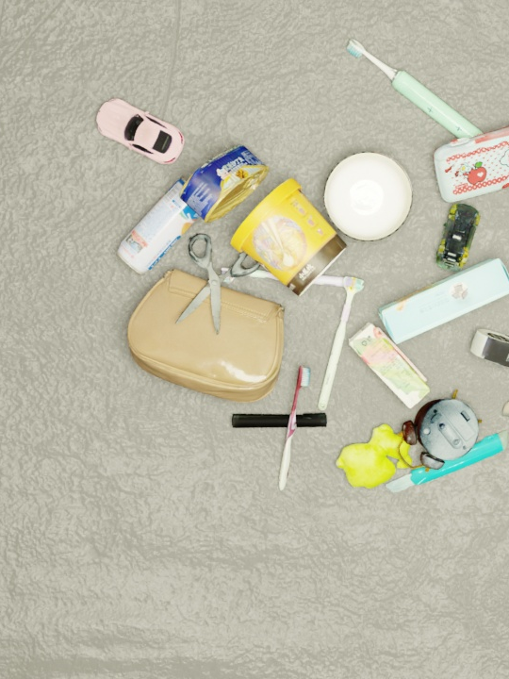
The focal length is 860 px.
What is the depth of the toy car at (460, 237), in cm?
116.9
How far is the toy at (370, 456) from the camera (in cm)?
119.8
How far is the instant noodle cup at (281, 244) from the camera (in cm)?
112.6
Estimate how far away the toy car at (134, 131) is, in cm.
115.4
